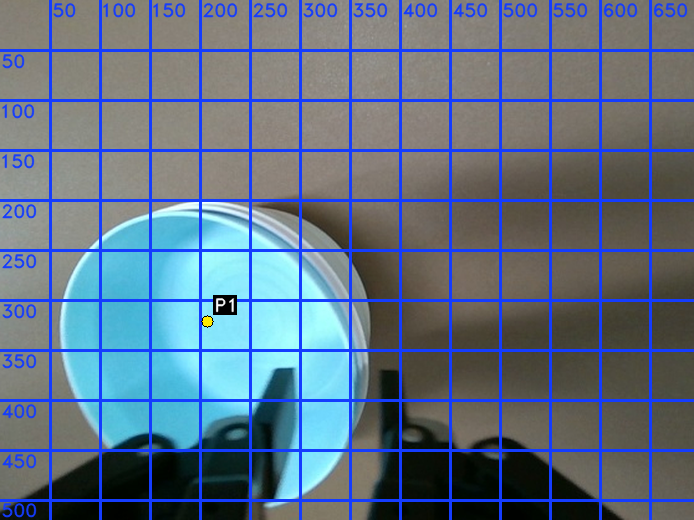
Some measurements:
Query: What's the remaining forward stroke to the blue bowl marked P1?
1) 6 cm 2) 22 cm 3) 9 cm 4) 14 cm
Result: 1) 6 cm
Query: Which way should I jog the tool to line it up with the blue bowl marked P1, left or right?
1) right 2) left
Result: 2) left
